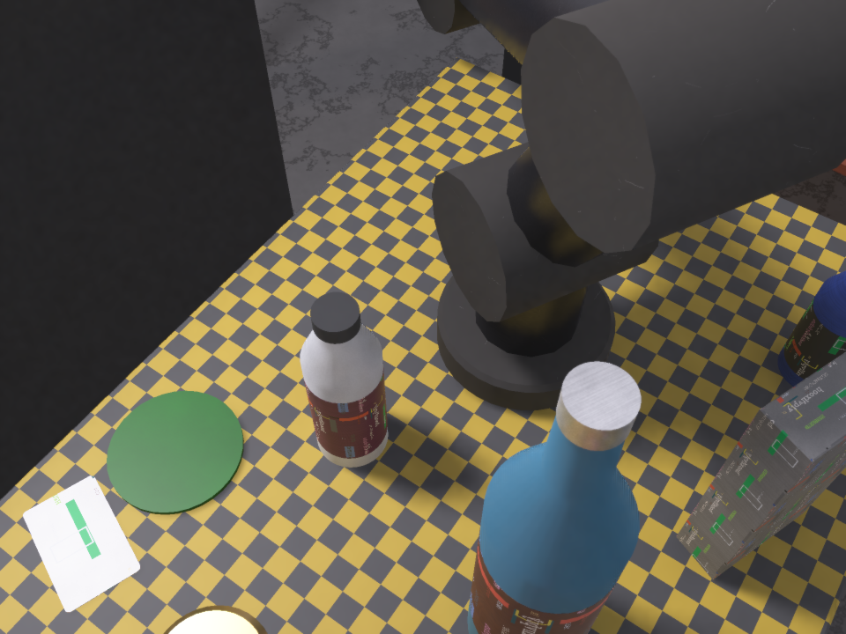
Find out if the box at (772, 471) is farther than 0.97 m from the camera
Nope
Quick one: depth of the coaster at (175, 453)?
Around 0.639 m
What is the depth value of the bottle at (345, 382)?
Around 0.542 m
